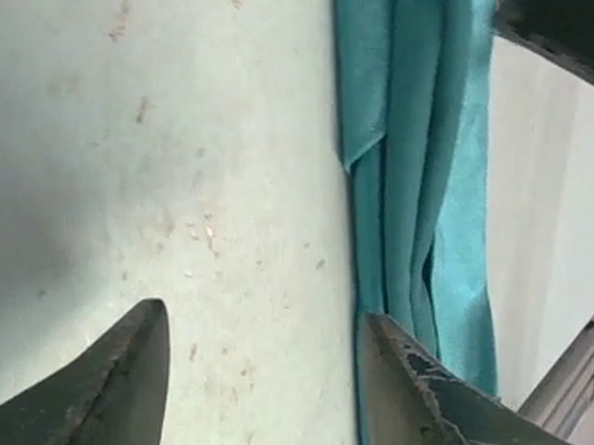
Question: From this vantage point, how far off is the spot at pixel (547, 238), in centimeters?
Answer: 47.7

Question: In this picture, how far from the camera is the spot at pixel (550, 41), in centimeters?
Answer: 18.8

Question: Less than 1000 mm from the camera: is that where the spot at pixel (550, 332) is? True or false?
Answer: true

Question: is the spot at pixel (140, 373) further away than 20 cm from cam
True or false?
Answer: false

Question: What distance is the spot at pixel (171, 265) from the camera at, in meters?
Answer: 0.174

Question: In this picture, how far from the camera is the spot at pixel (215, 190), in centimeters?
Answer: 18.3

